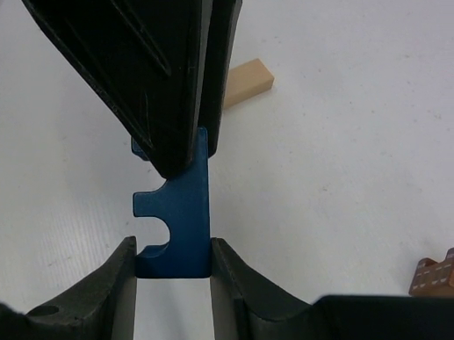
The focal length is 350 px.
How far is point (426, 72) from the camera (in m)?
0.34
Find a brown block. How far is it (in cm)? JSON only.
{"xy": [249, 79], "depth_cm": 32.9}
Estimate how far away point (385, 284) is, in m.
0.25
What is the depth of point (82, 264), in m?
0.27
